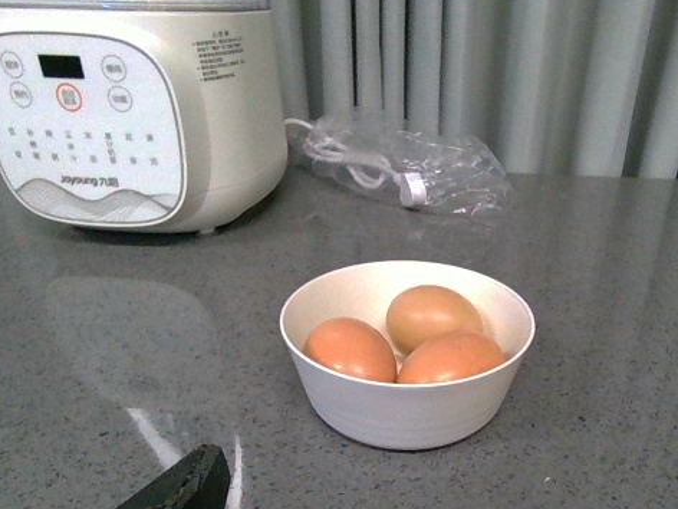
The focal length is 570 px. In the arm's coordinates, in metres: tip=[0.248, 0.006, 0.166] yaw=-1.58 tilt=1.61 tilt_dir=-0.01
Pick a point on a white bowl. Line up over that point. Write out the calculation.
White bowl: pixel (381, 414)
Going straight down, the gripper lands: below the picture
Gap right in the picture ≈ -0.019 m
Gap up in the picture ≈ 0.115 m
Picture right, in the arm's axes = (cos(yaw), sin(yaw)) = (cos(-1.58), sin(-1.58)) = (-0.009, -1.000)
Picture up, in the arm's axes = (-sin(yaw), cos(yaw)) = (1.000, -0.009)
Move = gap right * picture right + gap up * picture up = -0.019 * (-0.009, -1.000) + 0.115 * (1.000, -0.009) = (0.115, 0.018) m
Target = tip + move = (0.248, 0.006) + (0.115, 0.018) = (0.363, 0.024) m
Length of the move = sqrt(0.115^2 + 0.018^2) = 0.116 m
Already lined up (within 0.02 m)? 0.116 >= 0.02, so no
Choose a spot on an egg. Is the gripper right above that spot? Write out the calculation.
Egg: pixel (346, 345)
Going straight down, the gripper lands: below the picture
Gap right in the picture ≈ -0.034 m
Gap up in the picture ≈ 0.145 m
Picture right, in the arm's axes = (cos(yaw), sin(yaw)) = (cos(-1.58), sin(-1.58)) = (-0.009, -1.000)
Picture up, in the arm's axes = (-sin(yaw), cos(yaw)) = (1.000, -0.009)
Move = gap right * picture right + gap up * picture up = -0.034 * (-0.009, -1.000) + 0.145 * (1.000, -0.009) = (0.145, 0.033) m
Target = tip + move = (0.248, 0.006) + (0.145, 0.033) = (0.393, 0.039) m
Length of the move = sqrt(0.145^2 + 0.033^2) = 0.149 m
Lined up (within 0.02 m)? 0.149 >= 0.02, so no
